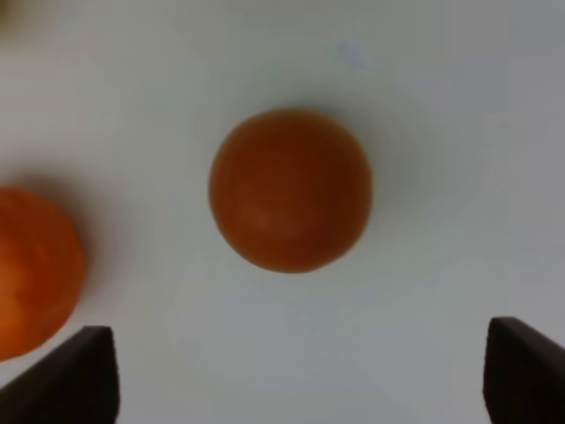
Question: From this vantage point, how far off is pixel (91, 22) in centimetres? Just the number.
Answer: 22.8

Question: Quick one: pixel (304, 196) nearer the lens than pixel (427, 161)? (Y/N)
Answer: Y

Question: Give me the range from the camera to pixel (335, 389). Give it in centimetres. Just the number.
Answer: 26.6

